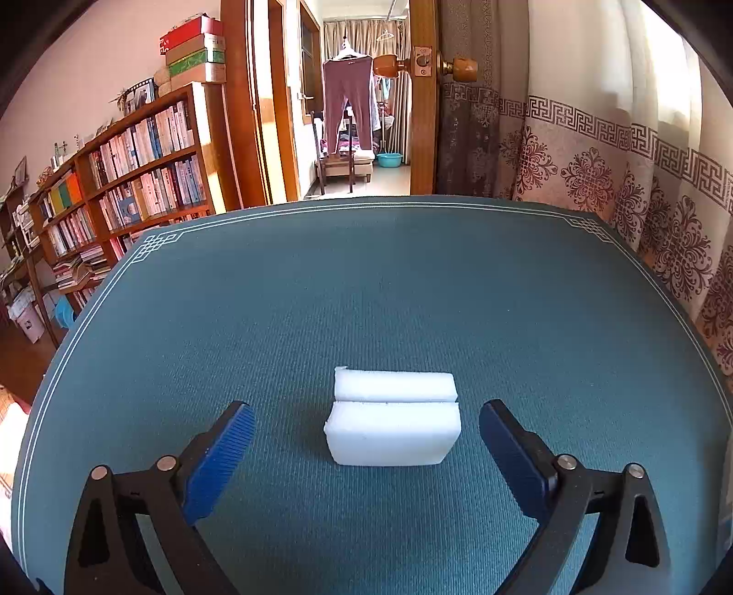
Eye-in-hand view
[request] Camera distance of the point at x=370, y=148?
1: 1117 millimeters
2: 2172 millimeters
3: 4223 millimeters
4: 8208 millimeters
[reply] 2
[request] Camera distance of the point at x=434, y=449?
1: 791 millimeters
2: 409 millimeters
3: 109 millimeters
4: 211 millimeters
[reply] 3
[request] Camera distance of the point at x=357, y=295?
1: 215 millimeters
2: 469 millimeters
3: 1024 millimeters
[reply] 1
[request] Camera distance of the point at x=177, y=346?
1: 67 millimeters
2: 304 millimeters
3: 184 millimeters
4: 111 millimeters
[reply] 3
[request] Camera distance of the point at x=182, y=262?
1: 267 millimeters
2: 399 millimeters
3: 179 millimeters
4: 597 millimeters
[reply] 1
